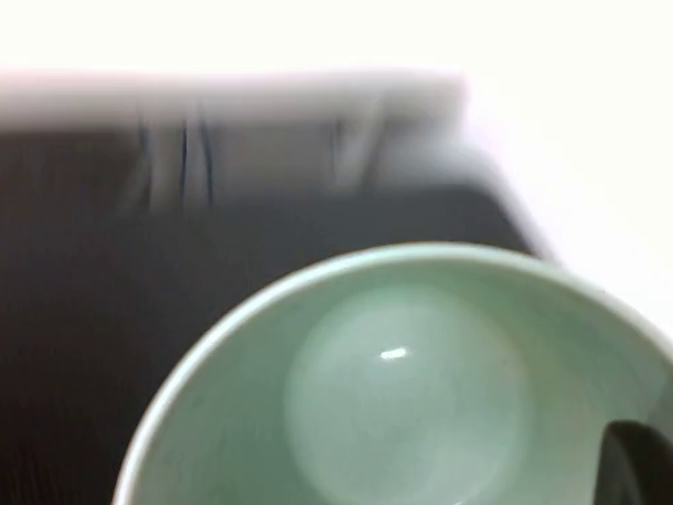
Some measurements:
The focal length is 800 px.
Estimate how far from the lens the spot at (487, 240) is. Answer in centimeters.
About 67.4 centimeters

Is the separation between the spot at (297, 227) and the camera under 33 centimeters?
No

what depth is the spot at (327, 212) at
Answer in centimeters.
About 64.7 centimeters

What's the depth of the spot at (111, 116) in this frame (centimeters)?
About 65.6 centimeters

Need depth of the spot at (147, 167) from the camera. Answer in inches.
About 24.7 inches

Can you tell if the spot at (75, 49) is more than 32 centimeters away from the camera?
Yes

